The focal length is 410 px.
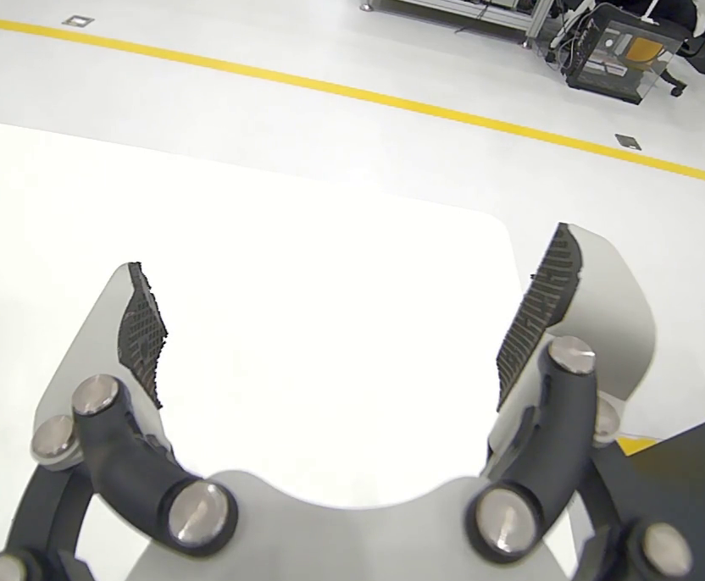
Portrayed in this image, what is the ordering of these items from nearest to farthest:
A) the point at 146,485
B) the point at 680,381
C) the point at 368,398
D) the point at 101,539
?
the point at 146,485, the point at 101,539, the point at 368,398, the point at 680,381

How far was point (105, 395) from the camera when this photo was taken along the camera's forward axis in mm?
79

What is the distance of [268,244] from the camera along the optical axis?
1.335 ft

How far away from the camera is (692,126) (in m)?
2.213

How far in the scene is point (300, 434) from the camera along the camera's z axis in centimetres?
31.0

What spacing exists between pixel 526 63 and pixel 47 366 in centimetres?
280.0

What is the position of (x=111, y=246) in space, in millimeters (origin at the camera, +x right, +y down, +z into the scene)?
(-228, -40, 381)

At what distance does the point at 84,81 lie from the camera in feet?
5.207

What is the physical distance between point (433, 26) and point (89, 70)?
1.982 metres

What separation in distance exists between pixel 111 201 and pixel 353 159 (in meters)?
1.222

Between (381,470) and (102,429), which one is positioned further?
(381,470)

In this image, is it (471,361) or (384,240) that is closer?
(471,361)

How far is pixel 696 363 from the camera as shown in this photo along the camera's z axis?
48.60 inches

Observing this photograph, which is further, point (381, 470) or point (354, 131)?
point (354, 131)

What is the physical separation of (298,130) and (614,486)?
5.525ft

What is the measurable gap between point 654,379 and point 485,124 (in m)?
1.259

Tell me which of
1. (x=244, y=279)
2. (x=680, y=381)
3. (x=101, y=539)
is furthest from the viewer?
(x=680, y=381)

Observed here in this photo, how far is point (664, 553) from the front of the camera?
67 millimetres

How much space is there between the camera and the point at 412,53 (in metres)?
2.163

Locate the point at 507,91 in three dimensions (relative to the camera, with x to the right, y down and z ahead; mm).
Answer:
(823, -1065, 2068)

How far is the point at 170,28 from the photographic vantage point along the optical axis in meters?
1.936

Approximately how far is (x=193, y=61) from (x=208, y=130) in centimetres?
55.9

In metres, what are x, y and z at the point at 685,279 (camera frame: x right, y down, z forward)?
(1.230, -0.032, 1.445)
